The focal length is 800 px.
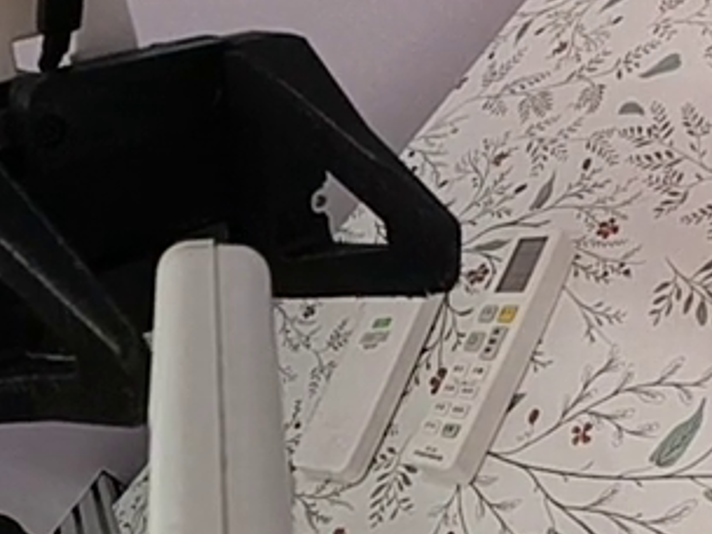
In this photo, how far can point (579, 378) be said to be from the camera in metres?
0.377

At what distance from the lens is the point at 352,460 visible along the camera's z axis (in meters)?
0.434

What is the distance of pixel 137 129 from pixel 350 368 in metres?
0.328

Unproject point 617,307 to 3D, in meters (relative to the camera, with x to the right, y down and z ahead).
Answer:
(0.131, 0.018, 0.389)

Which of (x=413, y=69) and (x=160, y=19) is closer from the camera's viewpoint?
(x=160, y=19)

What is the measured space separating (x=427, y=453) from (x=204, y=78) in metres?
0.255

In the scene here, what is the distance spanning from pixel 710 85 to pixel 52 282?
1.410ft

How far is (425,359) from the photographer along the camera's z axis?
471 mm

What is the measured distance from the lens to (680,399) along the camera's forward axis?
0.328 metres

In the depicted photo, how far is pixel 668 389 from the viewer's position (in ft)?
1.101

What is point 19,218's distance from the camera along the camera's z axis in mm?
125

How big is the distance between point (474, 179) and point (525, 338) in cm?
18.0

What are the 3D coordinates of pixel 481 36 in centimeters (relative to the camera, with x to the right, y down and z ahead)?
(12.2, -21.7, 73.4)

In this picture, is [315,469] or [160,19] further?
[160,19]

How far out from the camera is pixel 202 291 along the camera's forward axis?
105 mm

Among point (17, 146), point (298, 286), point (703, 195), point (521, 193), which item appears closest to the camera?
point (17, 146)

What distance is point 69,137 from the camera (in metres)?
0.167

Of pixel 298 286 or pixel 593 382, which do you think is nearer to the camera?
pixel 298 286

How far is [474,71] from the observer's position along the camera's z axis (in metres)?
0.666

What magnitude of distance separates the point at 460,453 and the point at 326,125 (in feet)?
0.813

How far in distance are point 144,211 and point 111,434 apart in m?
0.539

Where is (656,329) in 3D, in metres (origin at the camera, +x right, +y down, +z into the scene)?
(0.143, 0.026, 0.362)

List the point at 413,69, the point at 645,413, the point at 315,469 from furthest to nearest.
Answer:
1. the point at 413,69
2. the point at 315,469
3. the point at 645,413
